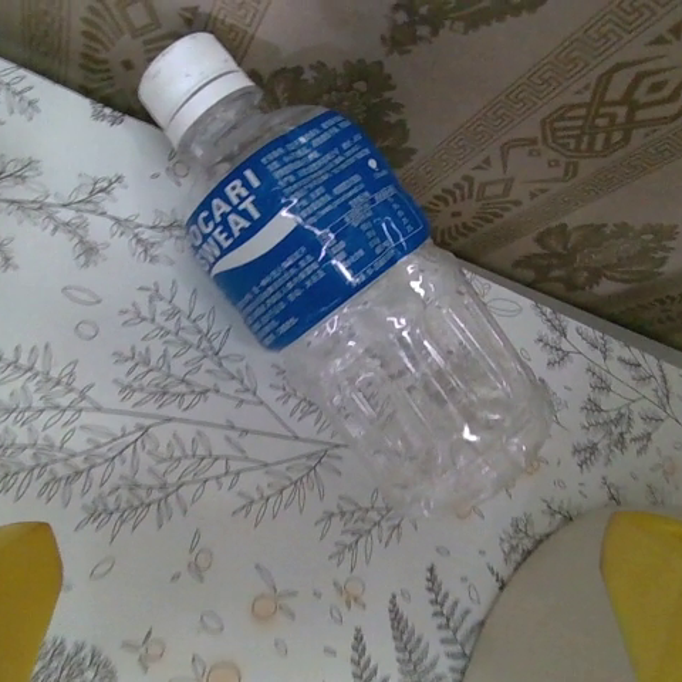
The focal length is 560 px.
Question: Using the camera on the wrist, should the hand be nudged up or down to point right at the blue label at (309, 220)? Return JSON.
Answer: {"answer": "up"}

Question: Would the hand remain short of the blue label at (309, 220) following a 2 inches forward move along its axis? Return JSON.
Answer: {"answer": true}

